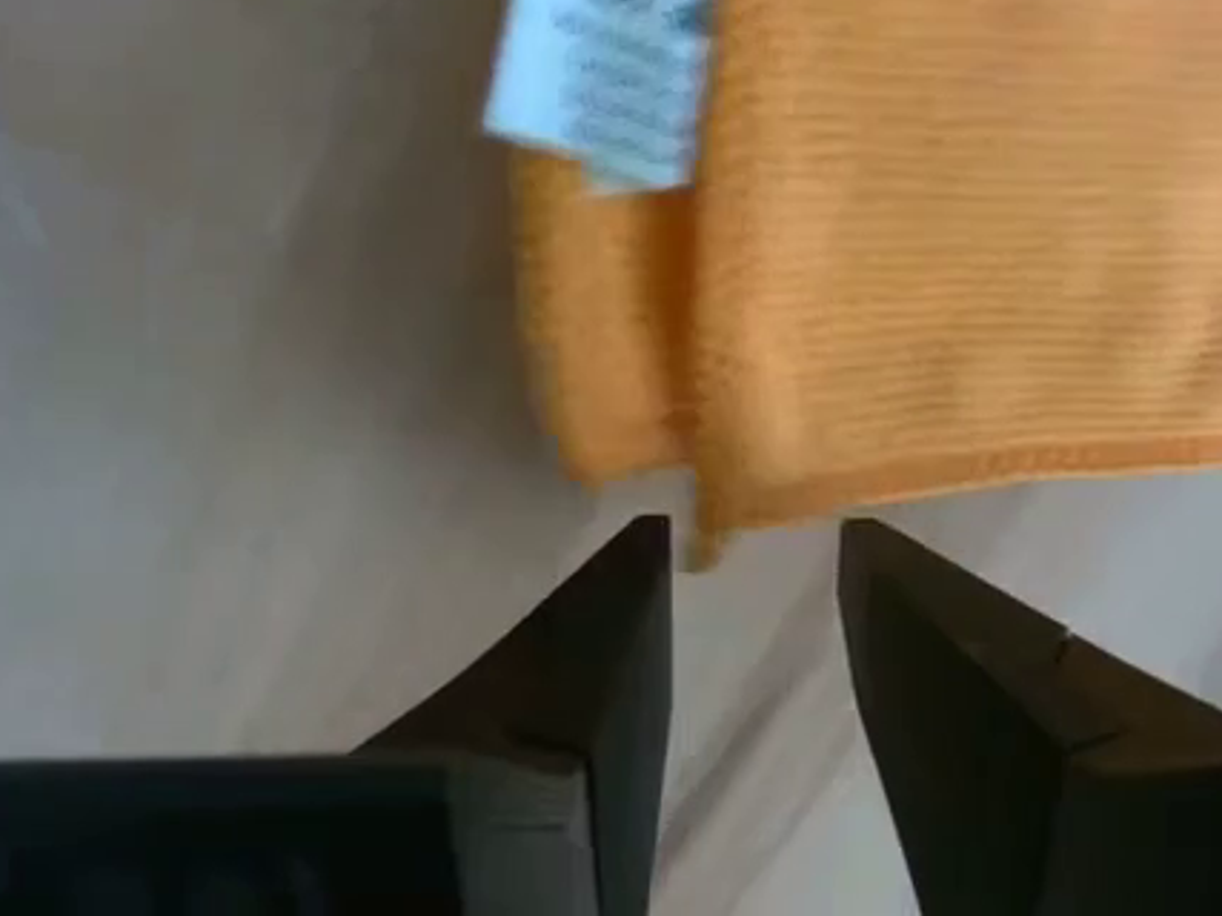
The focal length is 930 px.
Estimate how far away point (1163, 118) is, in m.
0.103
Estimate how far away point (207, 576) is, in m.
0.105
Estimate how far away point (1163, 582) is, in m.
0.146
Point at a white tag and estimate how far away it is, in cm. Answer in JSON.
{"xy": [613, 41], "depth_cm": 7.9}
